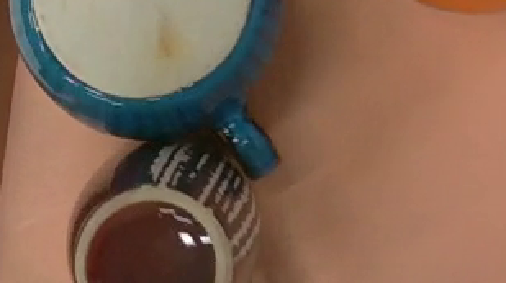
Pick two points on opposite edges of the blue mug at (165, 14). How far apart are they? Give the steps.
Real size ≈ 7.8 cm
Endpoints: (11, 10), (279, 18)
Apparent size = sqrt((279 - 11)^2 + (18 - 10)^2) = 268 px
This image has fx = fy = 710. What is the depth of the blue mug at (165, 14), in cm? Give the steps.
Depth = focal length * real size / apparent size = 710 * 7.8 / 268 = 20.7 cm
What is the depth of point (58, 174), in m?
0.272
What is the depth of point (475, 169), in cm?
26.2
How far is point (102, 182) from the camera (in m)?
0.204
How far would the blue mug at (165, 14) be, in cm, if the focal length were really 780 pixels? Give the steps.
Depth = focal length * real size / apparent size = 780 * 7.8 / 268 = 22.7 cm
